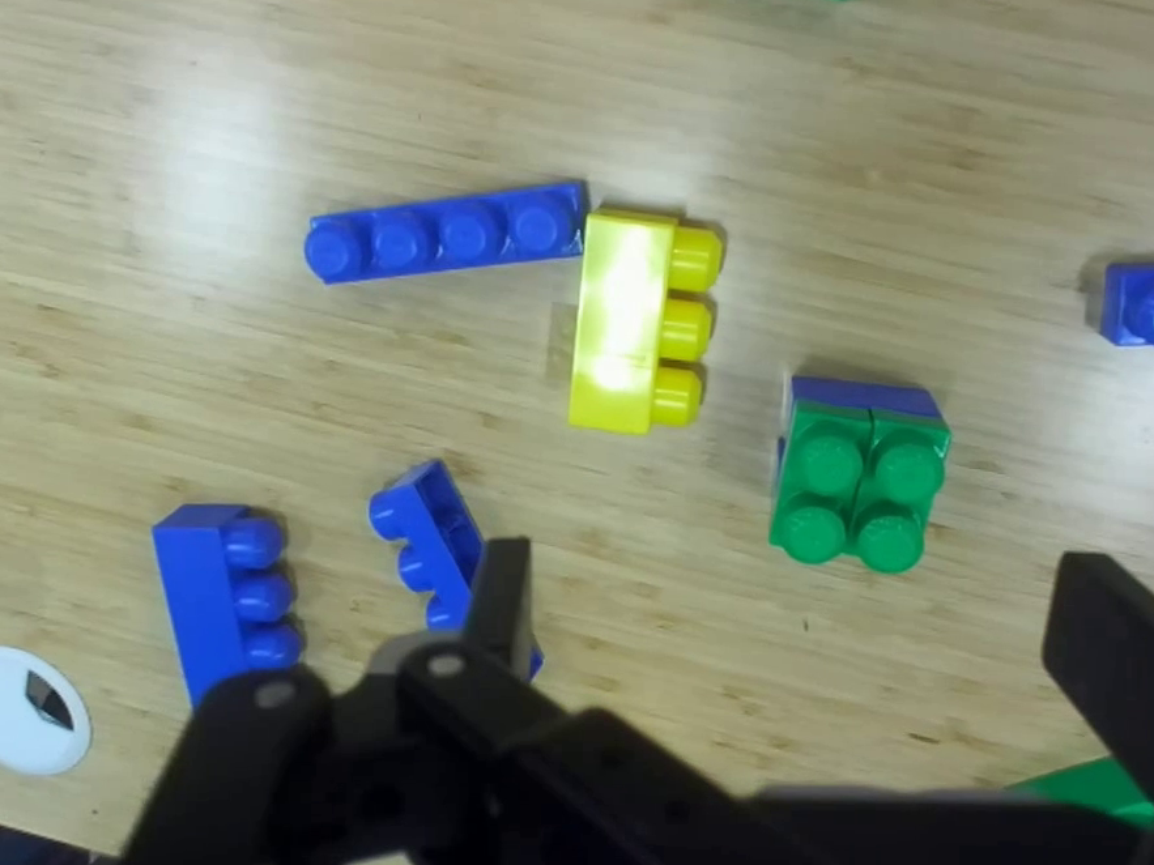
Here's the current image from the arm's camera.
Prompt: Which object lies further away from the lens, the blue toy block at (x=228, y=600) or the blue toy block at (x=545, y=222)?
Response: blue toy block at (x=228, y=600)

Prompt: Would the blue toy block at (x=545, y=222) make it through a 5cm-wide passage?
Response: yep

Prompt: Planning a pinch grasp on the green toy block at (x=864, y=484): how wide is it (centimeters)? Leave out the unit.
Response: 6.3

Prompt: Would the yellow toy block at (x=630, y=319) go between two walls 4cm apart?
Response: nope

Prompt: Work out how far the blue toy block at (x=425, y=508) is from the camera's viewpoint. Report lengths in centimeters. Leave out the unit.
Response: 47.8

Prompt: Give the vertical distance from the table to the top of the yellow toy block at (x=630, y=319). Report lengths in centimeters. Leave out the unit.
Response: 3.2

